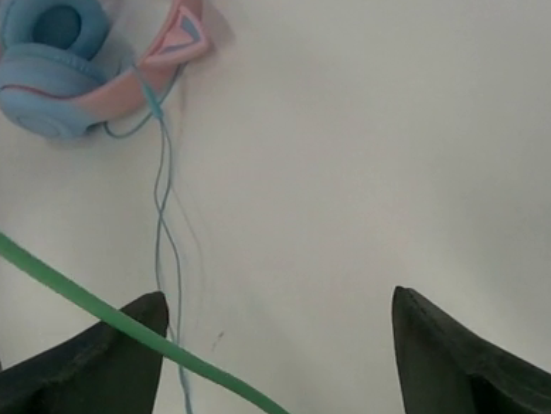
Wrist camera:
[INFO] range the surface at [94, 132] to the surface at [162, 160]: 11.0 cm
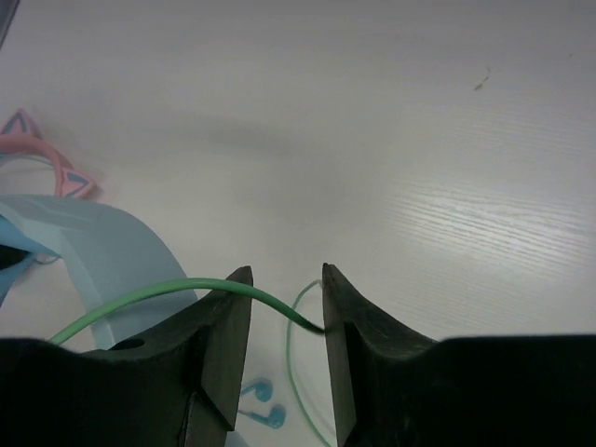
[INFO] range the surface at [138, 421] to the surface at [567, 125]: 40.3 cm
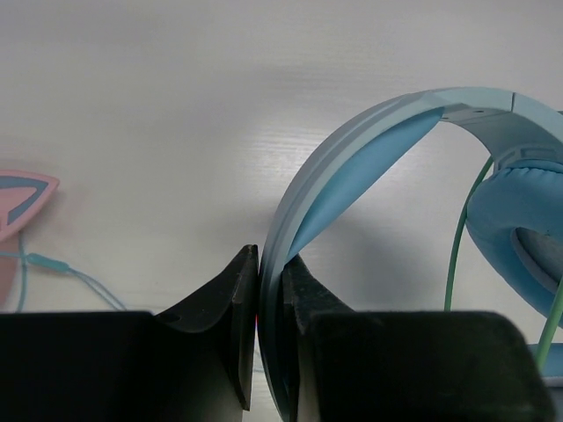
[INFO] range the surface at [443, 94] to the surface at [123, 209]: 23.5 cm
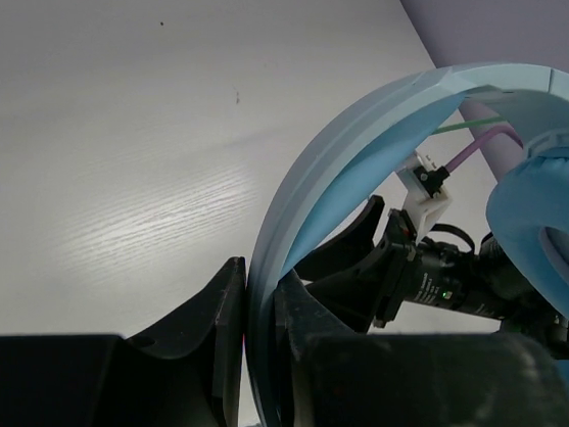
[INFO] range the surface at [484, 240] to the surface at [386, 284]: 9.2 cm
